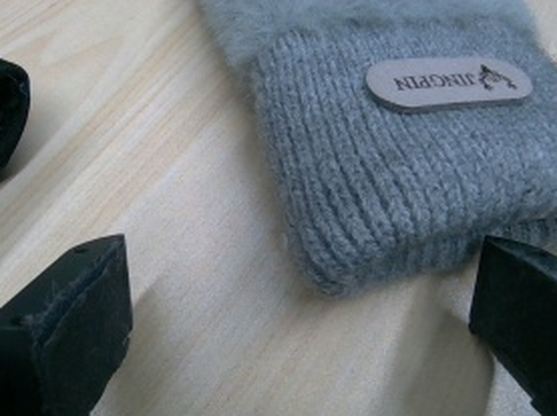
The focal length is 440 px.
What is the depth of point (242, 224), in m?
0.117
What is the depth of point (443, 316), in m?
0.106
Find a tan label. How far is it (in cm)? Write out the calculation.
Location: (427, 83)
Edge pixels: (369, 86), (529, 81)
Span in pixels = √((529 − 369)² + (86 − 81)²) = 160 px
Actual span ≈ 3.7 cm
Depth = focal length × actual span / span in pixels = 440 × 3.7 / 160 = 10.2 cm
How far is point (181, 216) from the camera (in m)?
0.118
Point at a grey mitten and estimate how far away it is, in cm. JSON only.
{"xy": [403, 183], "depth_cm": 8.7}
